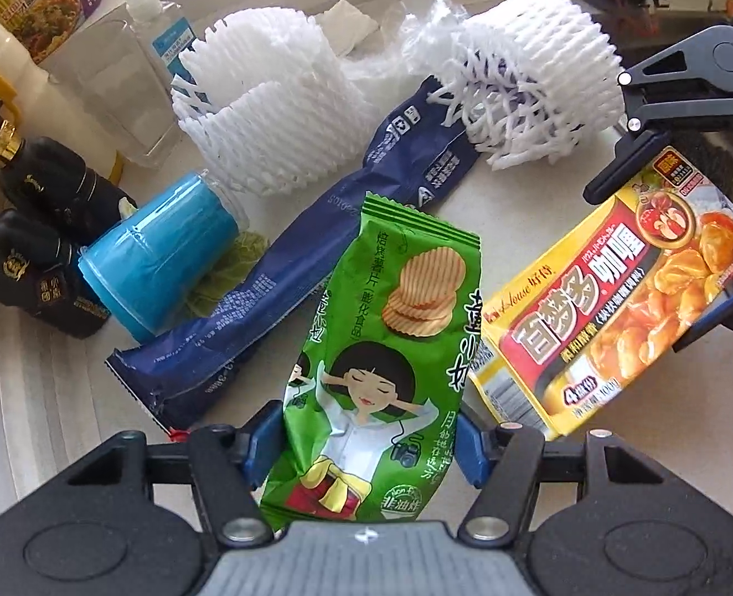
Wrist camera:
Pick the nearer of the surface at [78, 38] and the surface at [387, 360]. surface at [387, 360]
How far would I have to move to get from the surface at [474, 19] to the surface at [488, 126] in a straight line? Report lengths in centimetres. 6.5
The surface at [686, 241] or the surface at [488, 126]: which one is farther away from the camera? surface at [488, 126]
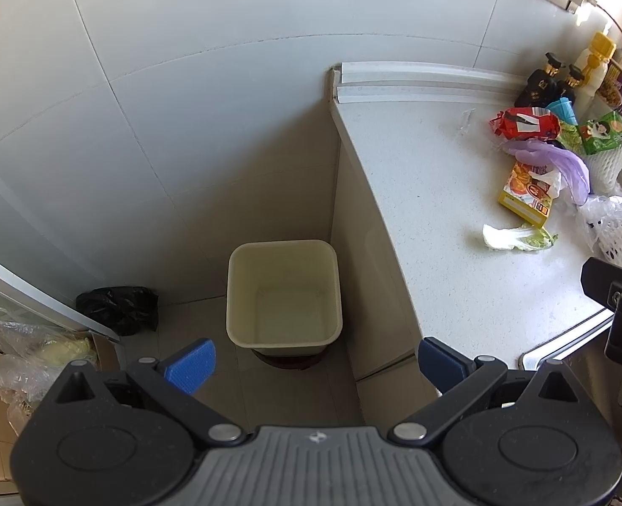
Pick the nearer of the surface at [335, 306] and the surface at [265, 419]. surface at [335, 306]
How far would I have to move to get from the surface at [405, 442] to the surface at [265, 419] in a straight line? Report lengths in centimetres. 93.8
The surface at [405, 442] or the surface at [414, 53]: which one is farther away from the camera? surface at [414, 53]
